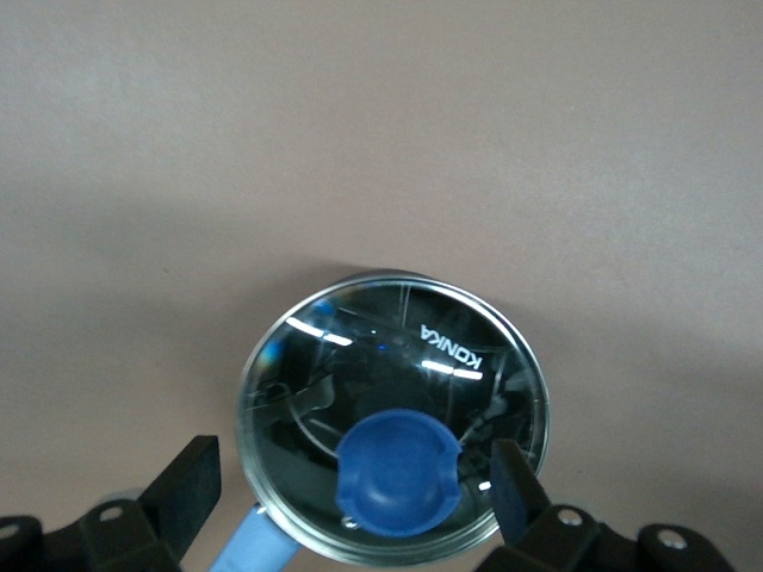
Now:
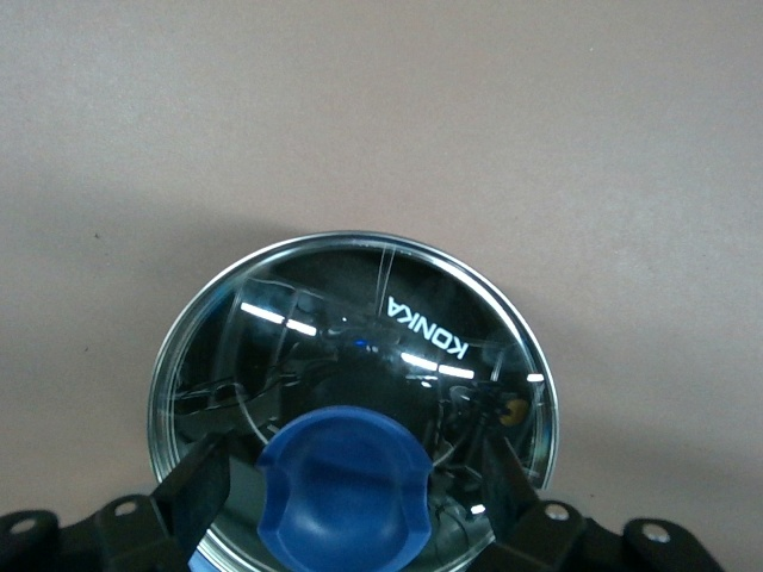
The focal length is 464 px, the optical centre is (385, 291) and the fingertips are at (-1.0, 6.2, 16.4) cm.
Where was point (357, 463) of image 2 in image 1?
[406, 449]
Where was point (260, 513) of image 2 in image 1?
[336, 486]
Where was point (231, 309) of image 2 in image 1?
[301, 333]
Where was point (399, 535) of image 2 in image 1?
[438, 499]
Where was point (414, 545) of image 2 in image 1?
[448, 506]
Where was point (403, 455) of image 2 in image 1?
[441, 443]
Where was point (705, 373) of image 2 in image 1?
[670, 368]
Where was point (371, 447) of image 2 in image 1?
[417, 437]
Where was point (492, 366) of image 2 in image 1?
[497, 369]
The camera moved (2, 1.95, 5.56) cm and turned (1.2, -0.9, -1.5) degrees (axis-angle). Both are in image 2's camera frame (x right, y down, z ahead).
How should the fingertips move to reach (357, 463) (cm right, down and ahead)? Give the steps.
In image 1: (406, 449)
Lens distortion: small
Without the rotation = (406, 449) rotated by (-1.2, 0.9, 1.5) degrees = (409, 461)
Shift in x = 409 − 357 = 52 px
Pixels from centre = 409 − 385 = 24 px
Depth = (focal length × move right − pixels from centre × move ahead) / shift = (464 × 2 − 24 × 5.56) / 52 = (928 − 133.44) / 52 = 794.56 / 52 = 15.3 cm
Right of the camera = (x − centre x) × depth / focal length = (357 − 385) × 15.3 / 464 = -0.9 cm
Down from the camera = (y − centre y) × depth / focal length = (463 − 291) × 15.3 / 464 = 5.7 cm
Offset = (right, down, depth) − fingertips = (-0.9, 5.7, 15.3) − (-1.0, 6.2, 16.4) = (0.1, -0.5, -1.1) cm
Is that point where the fingertips would close? yes
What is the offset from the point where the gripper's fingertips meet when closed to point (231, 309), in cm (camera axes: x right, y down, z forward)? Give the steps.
In image 1: (301, 333)
Lens distortion: small
Without the rotation = (301, 333) rotated by (-1.2, 0.9, 1.5) degrees = (307, 341)
Shift in x = 307 − 231 = 76 px
Pixels from centre = 307 − 385 = -78 px
Depth = (focal length × move right − pixels from centre × move ahead) / shift = (464 × 2 − (-78) × 5.56) / 76 = (928 − (-433.68)) / 76 = 1361.68 / 76 = 17.9 cm
Right of the camera = (x − centre x) × depth / focal length = (231 − 385) × 17.9 / 464 = -5.9 cm
Down from the camera = (y − centre y) × depth / focal length = (309 − 291) × 17.9 / 464 = 0.7 cm
Offset = (right, down, depth) − fingertips = (-5.9, 0.7, 17.9) − (-1.0, 6.2, 16.4) = (-4.9, -5.5, 1.5) cm
Is that point where the fingertips would close? no
